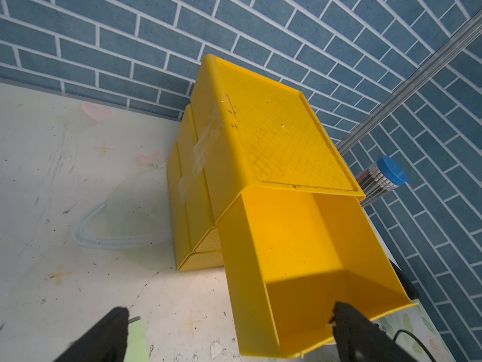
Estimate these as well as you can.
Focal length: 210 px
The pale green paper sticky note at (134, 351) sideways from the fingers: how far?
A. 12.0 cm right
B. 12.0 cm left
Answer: B
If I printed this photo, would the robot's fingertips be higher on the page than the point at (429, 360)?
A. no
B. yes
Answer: B
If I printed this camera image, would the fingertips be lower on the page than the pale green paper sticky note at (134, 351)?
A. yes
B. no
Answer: B
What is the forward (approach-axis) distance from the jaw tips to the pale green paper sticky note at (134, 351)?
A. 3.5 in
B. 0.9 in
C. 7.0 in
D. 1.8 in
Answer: A
